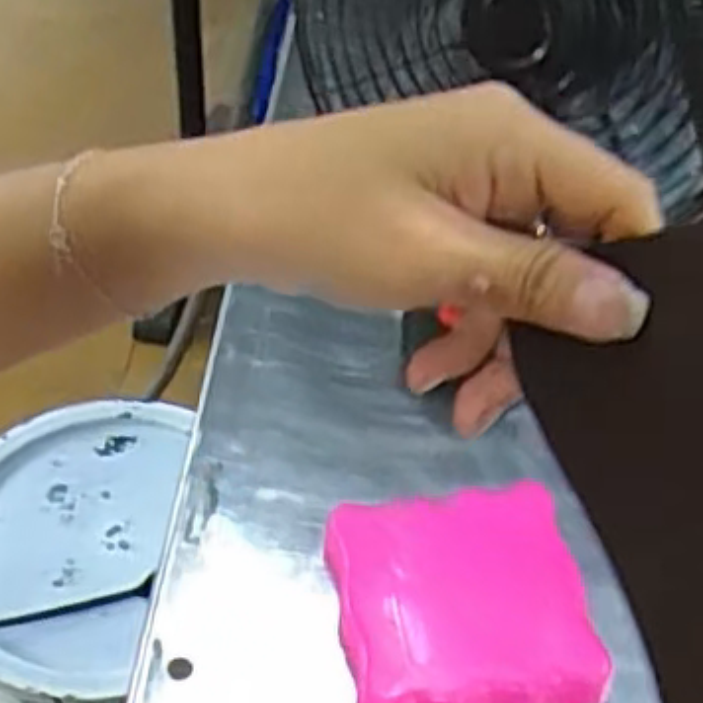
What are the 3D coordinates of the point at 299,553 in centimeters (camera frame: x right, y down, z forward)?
(-2.4, 9.2, 51.8)

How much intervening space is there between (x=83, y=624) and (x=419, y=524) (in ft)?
1.654

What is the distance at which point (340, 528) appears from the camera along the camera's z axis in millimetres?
515

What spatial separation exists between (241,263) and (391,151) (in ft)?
0.175

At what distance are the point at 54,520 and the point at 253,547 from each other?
52.7cm

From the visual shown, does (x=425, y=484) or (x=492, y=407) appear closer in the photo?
(x=492, y=407)

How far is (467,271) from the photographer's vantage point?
0.893ft

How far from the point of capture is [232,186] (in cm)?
28.4

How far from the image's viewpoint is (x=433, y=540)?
506mm

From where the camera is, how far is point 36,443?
3.450 ft

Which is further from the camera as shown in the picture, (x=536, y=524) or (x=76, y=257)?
(x=536, y=524)

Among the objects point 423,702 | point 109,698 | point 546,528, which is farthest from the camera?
point 109,698

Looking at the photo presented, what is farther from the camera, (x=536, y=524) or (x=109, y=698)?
(x=109, y=698)

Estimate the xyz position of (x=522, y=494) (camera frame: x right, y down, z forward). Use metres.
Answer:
(0.078, 0.065, 0.517)

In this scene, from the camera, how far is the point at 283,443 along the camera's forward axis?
563 millimetres

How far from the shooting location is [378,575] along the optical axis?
1.631 ft

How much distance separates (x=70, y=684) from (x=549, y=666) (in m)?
0.536

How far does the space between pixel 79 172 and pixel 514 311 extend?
12.8cm

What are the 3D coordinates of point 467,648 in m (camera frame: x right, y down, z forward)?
(0.048, 0.122, 0.469)

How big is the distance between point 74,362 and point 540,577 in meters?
1.184

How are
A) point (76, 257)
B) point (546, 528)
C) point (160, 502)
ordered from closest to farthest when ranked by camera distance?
point (76, 257), point (546, 528), point (160, 502)

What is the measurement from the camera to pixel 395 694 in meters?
0.451

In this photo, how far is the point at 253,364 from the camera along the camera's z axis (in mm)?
604
